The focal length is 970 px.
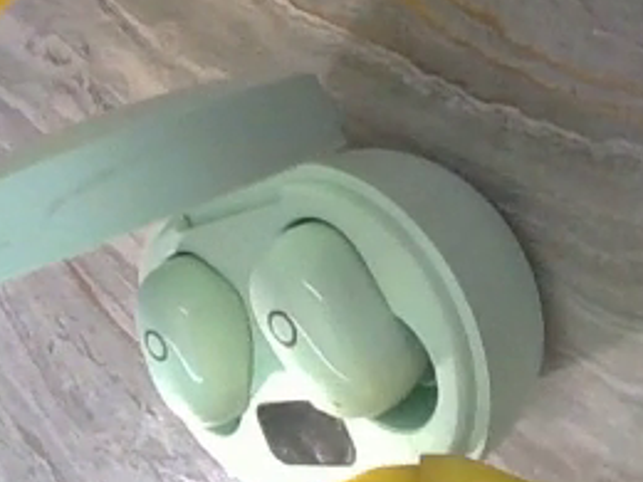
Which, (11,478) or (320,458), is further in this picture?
(11,478)

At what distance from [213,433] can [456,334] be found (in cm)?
4.2

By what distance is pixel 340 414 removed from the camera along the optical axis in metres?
0.105

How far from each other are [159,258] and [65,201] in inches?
1.93

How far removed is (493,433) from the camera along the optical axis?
0.339 ft

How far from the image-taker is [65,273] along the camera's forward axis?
0.186 metres

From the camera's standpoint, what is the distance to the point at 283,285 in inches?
4.07

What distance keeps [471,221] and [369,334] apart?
1.6 centimetres

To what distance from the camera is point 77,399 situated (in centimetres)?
19.9

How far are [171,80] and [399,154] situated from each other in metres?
0.048

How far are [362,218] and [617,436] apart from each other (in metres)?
0.038

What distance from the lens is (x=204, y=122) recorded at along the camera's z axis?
0.079 meters

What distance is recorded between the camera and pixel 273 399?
0.114 meters

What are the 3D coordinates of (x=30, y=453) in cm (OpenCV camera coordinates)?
(-6.3, 4.6, 22.4)

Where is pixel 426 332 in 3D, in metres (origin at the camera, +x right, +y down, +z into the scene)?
(0.011, 0.009, 0.099)

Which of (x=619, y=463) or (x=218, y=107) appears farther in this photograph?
(x=619, y=463)

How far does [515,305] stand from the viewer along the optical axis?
4.00 inches

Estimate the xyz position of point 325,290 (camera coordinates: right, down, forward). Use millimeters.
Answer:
(1, 5, 101)

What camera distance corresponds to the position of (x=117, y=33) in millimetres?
149

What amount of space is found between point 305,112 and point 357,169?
19 mm

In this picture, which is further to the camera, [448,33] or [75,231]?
[448,33]

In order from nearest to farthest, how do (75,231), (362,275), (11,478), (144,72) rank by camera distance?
(75,231) → (362,275) → (144,72) → (11,478)

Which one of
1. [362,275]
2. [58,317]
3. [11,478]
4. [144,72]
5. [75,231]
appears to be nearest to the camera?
[75,231]
